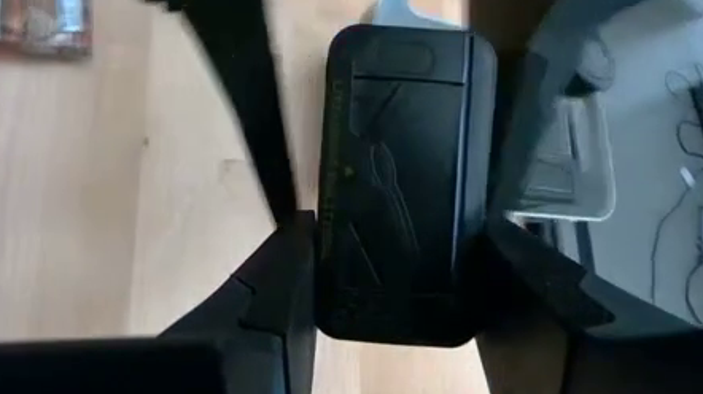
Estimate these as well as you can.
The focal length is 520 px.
**How wide is the black case at (x=398, y=124), so I know how far to open the claw? Roughly is fine.**
roughly 29 millimetres

**Tell me the actual length of the black case at (x=398, y=124). Roughly is fine.**
roughly 57 millimetres

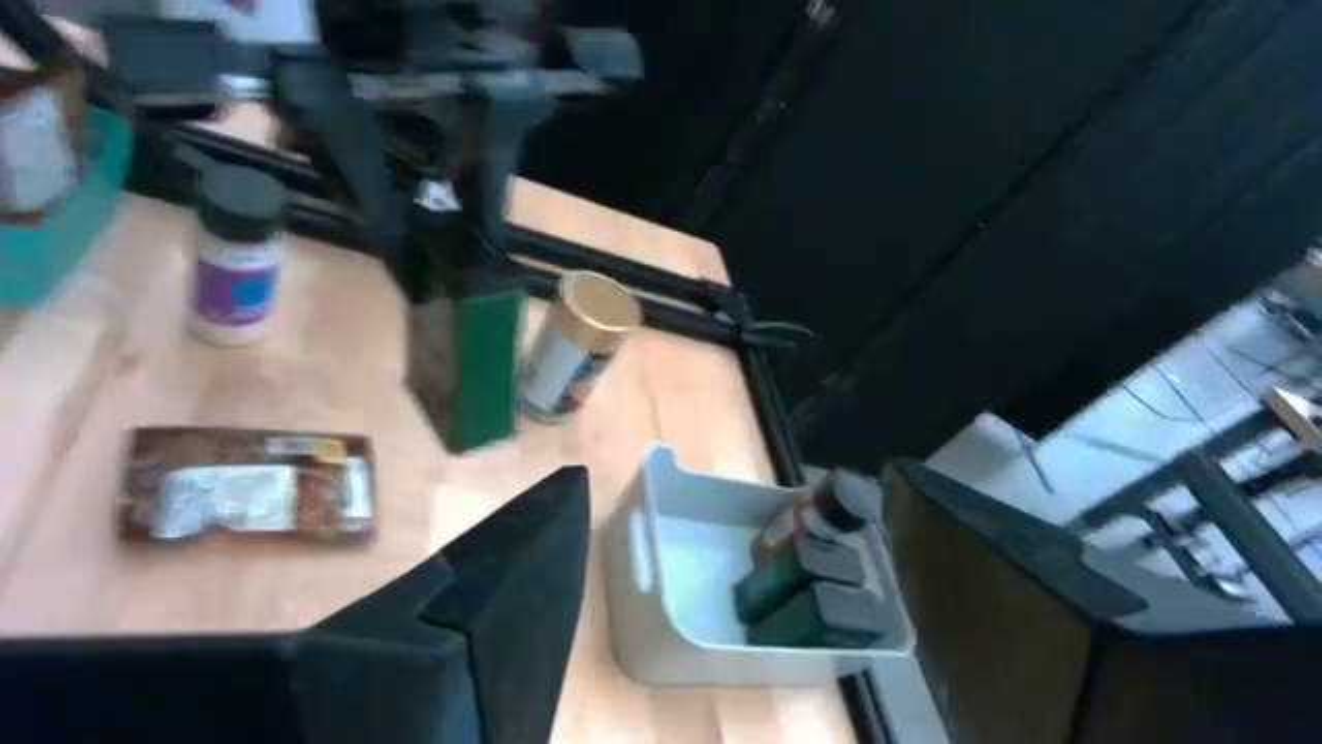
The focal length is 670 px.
**How wide is the gold-topped jar at (x=581, y=333), so I know how far to open the claw? Roughly is fine.**
roughly 55 millimetres

**Tell me the actual length of the gold-topped jar at (x=581, y=333). Roughly is fine.**
roughly 115 millimetres

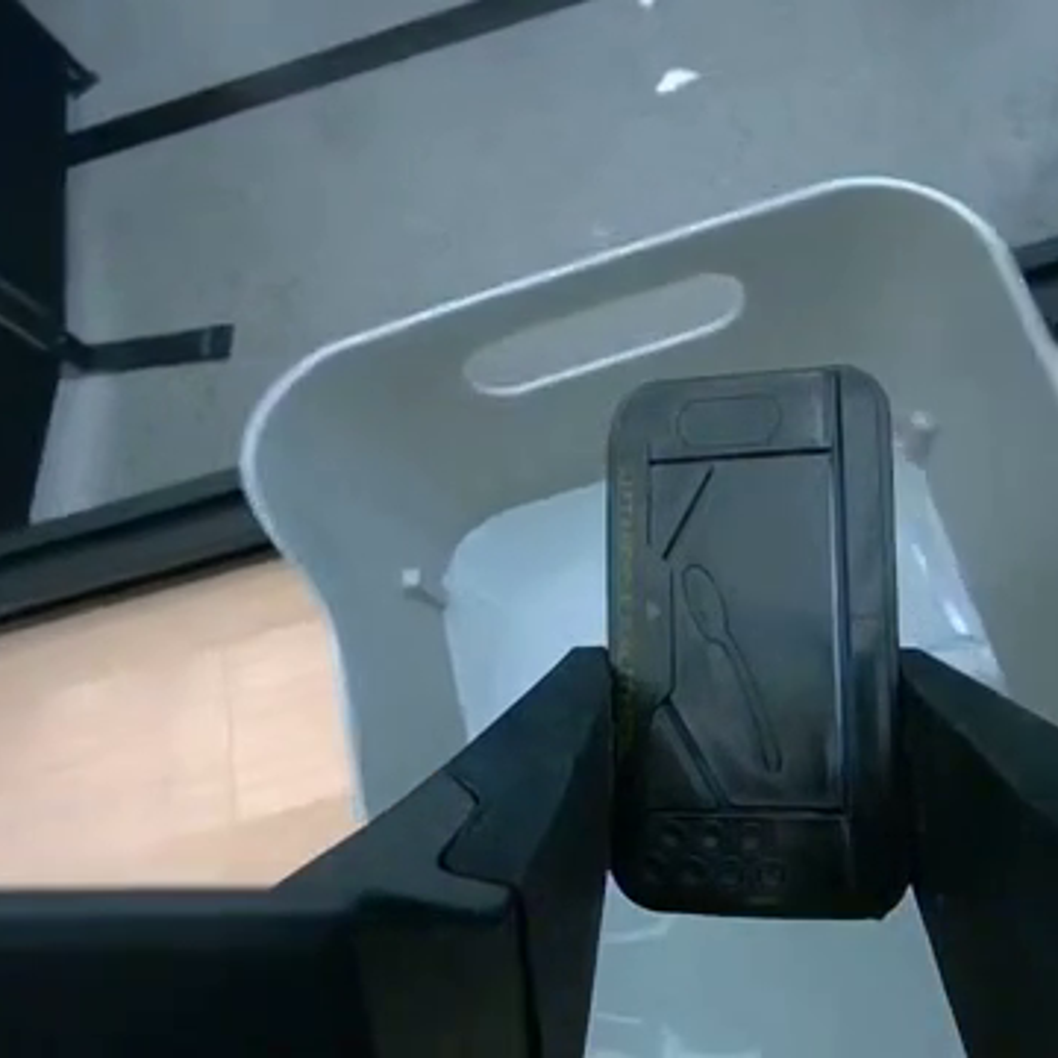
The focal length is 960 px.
**How wide is the dark rectangular spice tin at (x=753, y=630), so I know how far to open the claw? Roughly is fine.**
roughly 30 millimetres

**Tell me the actual length of the dark rectangular spice tin at (x=753, y=630). Roughly is fine.**
roughly 56 millimetres

